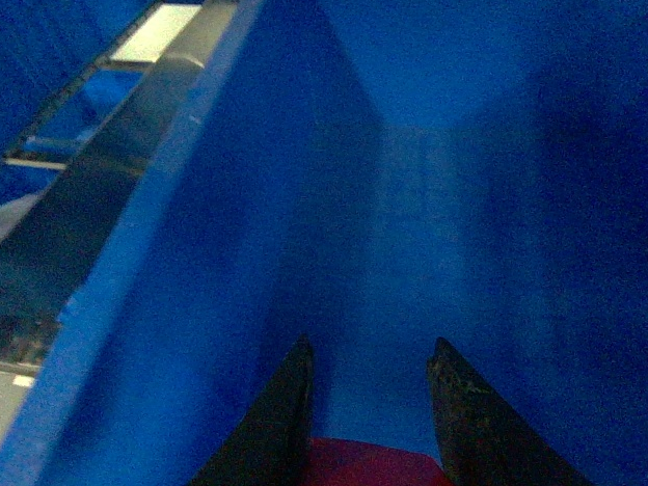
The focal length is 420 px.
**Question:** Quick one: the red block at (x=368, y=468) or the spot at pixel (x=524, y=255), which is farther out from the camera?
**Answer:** spot at pixel (x=524, y=255)

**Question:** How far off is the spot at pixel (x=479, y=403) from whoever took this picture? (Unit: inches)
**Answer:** 2.9

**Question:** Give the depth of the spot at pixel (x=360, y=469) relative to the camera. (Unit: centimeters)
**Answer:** 7.0

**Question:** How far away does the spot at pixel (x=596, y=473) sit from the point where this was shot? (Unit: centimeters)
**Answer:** 25.1

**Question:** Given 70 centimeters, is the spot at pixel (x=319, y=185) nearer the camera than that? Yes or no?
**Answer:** yes

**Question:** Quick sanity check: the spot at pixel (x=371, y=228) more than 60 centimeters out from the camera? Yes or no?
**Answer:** no

